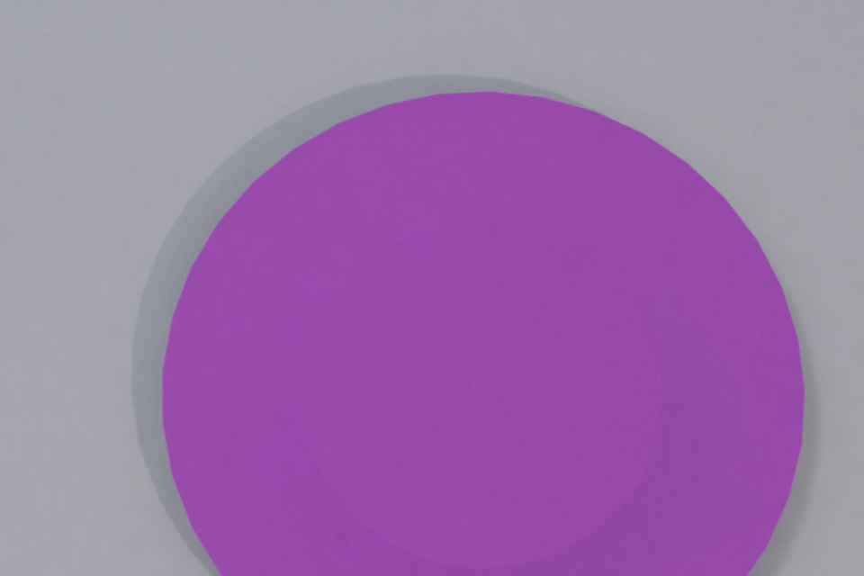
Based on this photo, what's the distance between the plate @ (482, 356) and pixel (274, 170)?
9.6 cm

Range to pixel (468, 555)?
57.4 cm

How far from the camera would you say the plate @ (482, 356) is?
59.8 cm

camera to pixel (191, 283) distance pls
59.6 cm

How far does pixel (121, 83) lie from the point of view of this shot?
63.8 cm

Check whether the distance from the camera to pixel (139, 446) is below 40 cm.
no

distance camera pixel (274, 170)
61.1 cm

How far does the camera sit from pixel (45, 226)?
61.9 cm

